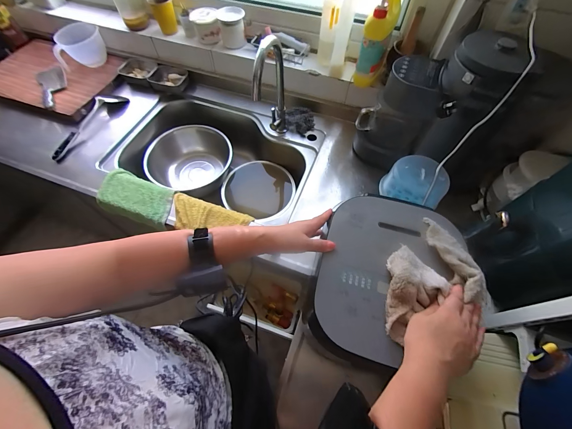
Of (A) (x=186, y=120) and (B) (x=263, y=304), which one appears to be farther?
(A) (x=186, y=120)

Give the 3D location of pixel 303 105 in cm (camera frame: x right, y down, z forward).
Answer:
(6.6, -39.6, 94.0)

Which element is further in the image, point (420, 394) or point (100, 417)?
point (420, 394)

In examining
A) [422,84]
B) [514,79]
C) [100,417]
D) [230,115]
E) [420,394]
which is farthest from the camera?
[230,115]

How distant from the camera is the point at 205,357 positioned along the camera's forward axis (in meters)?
0.414

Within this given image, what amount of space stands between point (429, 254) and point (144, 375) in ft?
1.452

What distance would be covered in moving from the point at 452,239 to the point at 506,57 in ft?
1.211

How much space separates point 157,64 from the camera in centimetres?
99.3

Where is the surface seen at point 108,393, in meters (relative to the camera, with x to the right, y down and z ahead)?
(-0.155, 0.156, 0.225)

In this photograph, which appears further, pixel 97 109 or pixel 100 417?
pixel 97 109

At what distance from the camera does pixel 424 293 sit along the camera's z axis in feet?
1.291

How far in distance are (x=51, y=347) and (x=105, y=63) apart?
1.179 metres

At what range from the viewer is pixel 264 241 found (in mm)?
415

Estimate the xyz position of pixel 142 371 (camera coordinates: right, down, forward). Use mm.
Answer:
(-152, 166, 274)

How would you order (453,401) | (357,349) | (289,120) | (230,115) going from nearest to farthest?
(357,349), (453,401), (289,120), (230,115)

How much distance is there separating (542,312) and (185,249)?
21.67 inches

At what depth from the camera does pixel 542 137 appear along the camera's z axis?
66.1 centimetres

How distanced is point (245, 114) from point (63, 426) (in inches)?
36.97

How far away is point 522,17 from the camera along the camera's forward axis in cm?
54.0

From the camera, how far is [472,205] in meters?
0.745

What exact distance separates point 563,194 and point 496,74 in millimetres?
250

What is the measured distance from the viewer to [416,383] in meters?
0.305

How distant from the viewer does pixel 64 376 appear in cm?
21.2
